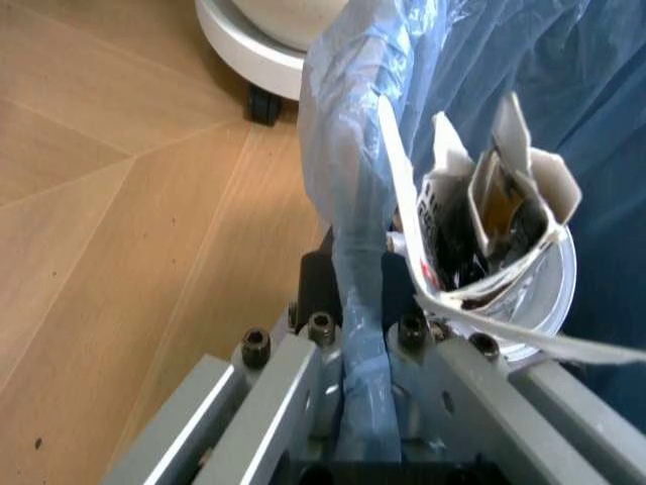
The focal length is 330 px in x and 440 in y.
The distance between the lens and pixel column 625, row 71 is 16.3 cm.
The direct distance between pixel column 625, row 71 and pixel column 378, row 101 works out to 15.2 cm.
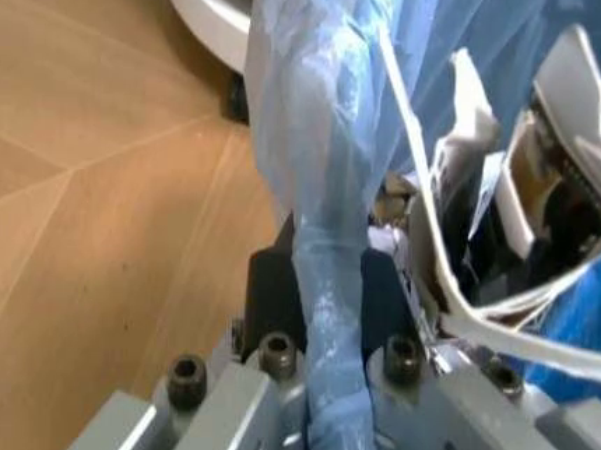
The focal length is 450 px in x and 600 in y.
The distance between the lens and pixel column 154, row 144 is 49.6 cm.
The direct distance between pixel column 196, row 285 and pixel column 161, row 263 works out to 4.0 cm.
